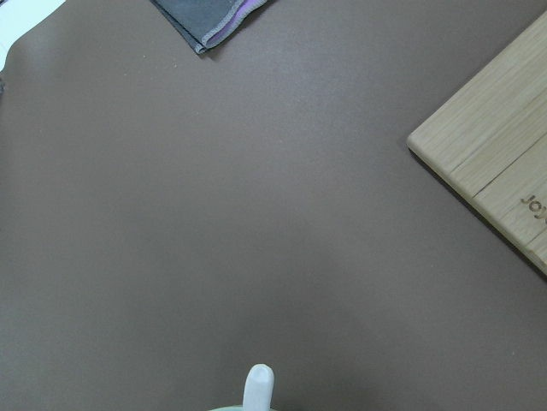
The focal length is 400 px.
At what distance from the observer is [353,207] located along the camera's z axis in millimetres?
311

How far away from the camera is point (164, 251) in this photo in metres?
0.352

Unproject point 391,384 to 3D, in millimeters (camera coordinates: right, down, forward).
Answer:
(83, 127, 280)

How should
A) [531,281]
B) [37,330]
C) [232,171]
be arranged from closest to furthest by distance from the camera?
[531,281] → [232,171] → [37,330]

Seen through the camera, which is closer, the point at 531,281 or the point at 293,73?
the point at 531,281

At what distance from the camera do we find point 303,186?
327mm

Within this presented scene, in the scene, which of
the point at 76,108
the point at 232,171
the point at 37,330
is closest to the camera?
the point at 232,171

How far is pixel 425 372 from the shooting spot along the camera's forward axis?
27.6 centimetres

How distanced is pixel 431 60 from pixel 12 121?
0.432 m

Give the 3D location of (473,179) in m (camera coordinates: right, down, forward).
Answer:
(0.139, -0.017, 0.275)

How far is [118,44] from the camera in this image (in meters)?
0.413

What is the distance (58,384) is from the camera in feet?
1.170

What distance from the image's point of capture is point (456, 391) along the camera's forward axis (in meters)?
0.268

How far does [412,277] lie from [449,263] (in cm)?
2.8

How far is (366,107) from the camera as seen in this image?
0.324 metres

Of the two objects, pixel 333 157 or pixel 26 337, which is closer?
pixel 333 157

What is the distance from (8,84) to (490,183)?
499mm

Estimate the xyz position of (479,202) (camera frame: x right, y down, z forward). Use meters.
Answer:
(0.141, -0.001, 0.271)

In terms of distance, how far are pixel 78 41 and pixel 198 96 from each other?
0.171 m

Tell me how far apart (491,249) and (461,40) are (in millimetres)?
165

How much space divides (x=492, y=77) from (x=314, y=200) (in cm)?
15.7

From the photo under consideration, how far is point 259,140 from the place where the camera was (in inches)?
13.61

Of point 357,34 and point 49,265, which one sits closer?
point 357,34
